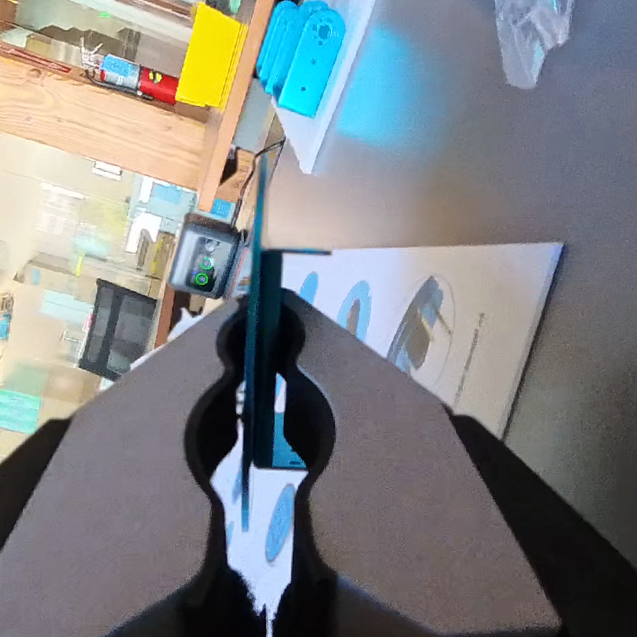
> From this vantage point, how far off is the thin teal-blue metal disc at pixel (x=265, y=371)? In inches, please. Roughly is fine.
5 inches.
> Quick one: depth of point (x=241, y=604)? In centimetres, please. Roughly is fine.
27 centimetres.
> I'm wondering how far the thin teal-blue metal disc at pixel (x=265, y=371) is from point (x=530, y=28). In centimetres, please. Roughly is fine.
14 centimetres.
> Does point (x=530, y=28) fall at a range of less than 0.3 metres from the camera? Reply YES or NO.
YES.
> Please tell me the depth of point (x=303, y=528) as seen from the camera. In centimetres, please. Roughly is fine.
8 centimetres.
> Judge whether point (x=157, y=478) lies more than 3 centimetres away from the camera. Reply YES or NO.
YES.
